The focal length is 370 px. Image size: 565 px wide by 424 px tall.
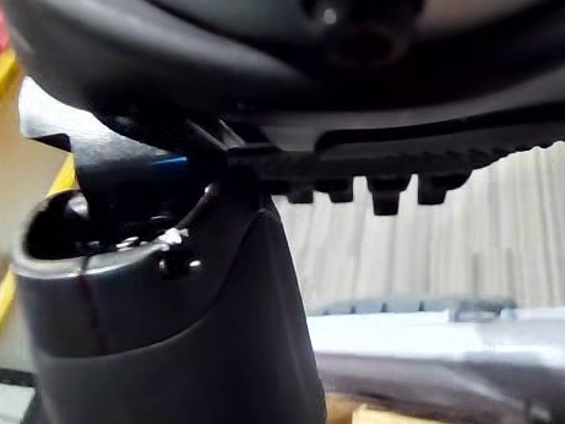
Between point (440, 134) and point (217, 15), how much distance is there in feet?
0.134

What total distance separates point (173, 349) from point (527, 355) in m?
0.125

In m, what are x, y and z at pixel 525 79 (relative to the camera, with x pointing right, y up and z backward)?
(0.034, 0.019, -0.049)

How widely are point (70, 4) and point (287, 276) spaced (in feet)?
0.169

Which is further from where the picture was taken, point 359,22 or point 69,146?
point 69,146

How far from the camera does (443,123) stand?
0.062m

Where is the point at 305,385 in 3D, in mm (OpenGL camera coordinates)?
(5, -36, -74)

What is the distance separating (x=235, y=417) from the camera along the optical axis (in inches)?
2.38

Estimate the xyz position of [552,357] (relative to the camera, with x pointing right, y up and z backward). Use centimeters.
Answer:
(9.2, -5.0, -11.5)

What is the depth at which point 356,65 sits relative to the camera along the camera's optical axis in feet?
0.164

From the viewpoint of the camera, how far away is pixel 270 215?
0.070 m

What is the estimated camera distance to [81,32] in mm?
50

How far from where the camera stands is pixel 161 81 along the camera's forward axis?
0.177ft

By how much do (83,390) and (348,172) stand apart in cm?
5.7

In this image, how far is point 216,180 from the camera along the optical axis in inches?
2.46

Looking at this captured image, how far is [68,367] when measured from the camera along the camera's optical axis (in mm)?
55

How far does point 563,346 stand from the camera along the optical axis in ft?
0.377

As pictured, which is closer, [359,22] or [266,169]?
[359,22]

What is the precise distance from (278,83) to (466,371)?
131 millimetres

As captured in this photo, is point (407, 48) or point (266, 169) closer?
point (407, 48)

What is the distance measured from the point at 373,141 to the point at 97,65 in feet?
0.143
